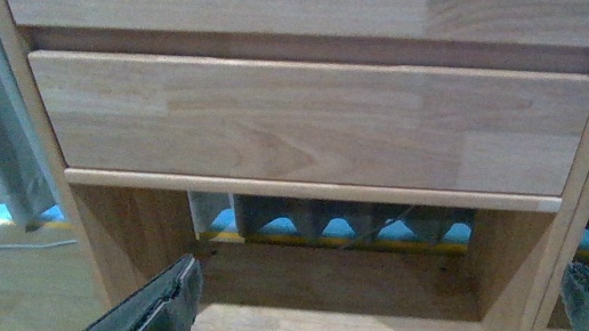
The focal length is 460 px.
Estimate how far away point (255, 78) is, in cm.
40.1
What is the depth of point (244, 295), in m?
0.816
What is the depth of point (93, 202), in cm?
52.7
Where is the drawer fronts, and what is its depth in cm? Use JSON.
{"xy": [316, 122], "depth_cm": 42.1}
